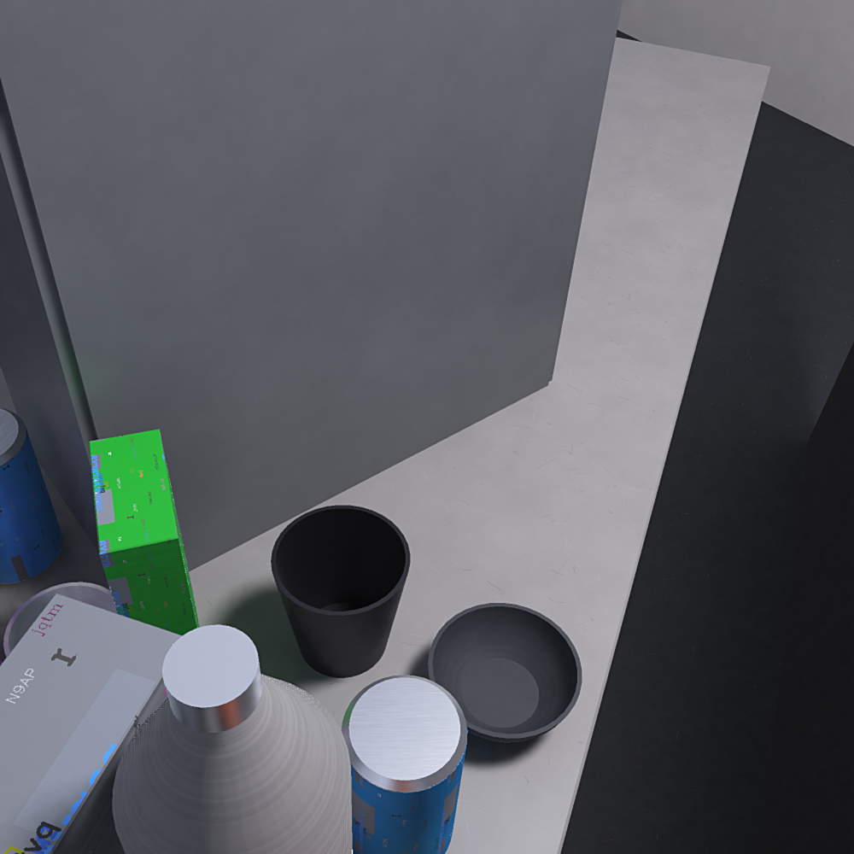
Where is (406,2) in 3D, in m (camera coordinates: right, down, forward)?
(-0.011, -0.238, 0.534)

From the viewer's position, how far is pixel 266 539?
28.93 inches

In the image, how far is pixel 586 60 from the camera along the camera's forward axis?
65.4 cm

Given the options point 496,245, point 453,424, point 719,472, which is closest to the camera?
point 496,245

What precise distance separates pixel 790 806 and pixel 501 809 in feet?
2.508

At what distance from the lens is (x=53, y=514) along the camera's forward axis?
69.5cm

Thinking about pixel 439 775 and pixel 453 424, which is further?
pixel 453 424

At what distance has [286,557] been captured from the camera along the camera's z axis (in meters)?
0.628

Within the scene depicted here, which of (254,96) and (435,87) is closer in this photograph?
(254,96)

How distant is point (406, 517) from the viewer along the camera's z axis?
2.486ft

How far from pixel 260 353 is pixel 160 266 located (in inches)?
4.19

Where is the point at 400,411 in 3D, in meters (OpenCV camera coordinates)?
(-0.021, -0.013, 0.758)

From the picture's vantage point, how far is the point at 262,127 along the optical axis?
52.2 cm

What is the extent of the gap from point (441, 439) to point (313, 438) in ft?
0.484

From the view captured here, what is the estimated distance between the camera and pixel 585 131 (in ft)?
2.290

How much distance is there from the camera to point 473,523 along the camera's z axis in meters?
0.756

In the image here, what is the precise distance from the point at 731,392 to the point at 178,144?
64.60 inches

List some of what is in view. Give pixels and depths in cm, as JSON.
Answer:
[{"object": "cup", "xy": [341, 578], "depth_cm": 67.7}, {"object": "bowl", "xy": [506, 670], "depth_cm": 65.7}]
